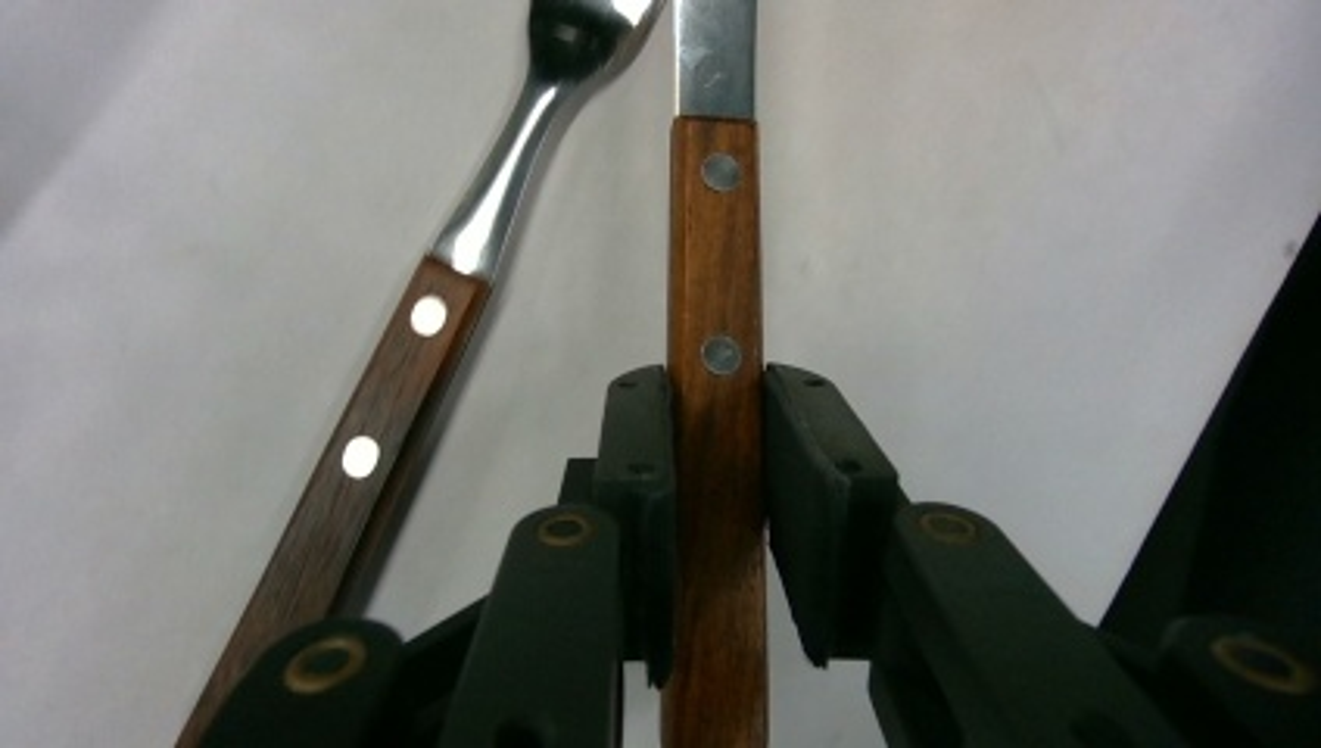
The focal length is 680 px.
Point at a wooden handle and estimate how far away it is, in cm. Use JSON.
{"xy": [359, 487], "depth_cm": 11.6}
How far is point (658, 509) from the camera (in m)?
0.069
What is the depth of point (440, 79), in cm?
13.2
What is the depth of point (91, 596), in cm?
11.8
